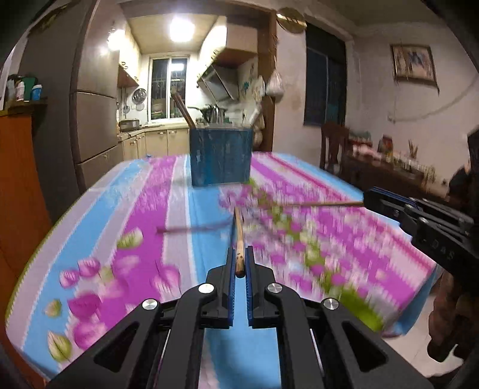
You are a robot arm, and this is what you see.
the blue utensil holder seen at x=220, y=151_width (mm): 144
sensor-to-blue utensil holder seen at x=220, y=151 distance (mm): 402
